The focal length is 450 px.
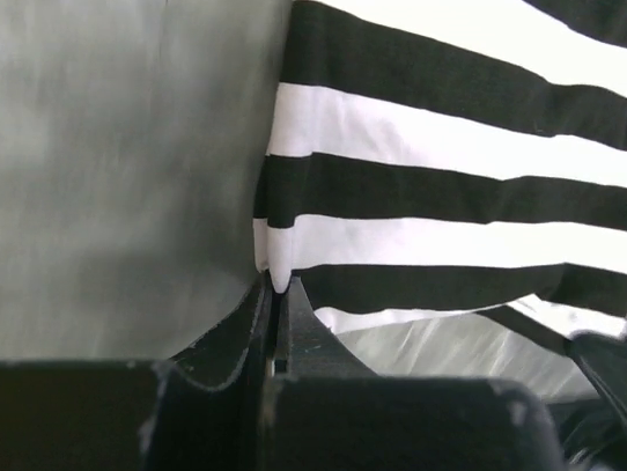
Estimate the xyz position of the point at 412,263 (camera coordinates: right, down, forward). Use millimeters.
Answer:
(40, 11, 184)

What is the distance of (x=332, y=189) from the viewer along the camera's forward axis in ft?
0.509

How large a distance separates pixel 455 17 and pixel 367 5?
34 mm

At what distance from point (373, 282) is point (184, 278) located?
7.3 cm

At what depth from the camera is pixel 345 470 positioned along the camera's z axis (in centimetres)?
3.0

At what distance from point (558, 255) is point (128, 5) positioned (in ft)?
0.687

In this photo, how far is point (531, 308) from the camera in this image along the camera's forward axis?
0.731 ft

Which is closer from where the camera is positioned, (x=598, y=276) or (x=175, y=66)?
(x=175, y=66)

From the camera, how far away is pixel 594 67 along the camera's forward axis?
187 mm

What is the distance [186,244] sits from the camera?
14.6cm

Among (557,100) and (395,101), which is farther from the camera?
(557,100)

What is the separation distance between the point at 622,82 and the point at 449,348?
15.1 cm

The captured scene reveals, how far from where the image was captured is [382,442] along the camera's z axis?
0.101ft

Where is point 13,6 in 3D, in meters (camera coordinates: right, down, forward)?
(-0.067, -0.051, 0.098)

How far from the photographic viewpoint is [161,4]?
4.37 inches

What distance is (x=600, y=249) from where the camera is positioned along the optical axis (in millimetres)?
227

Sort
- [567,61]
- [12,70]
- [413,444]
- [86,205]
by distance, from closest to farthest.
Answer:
[413,444]
[12,70]
[86,205]
[567,61]

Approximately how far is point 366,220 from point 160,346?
87 millimetres

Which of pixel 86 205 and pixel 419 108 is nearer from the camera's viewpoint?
pixel 86 205

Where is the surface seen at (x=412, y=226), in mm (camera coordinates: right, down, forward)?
(38, -4, 177)

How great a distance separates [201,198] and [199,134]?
0.067 ft

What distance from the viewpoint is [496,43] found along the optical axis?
15.9 cm

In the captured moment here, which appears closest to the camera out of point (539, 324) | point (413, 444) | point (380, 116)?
point (413, 444)
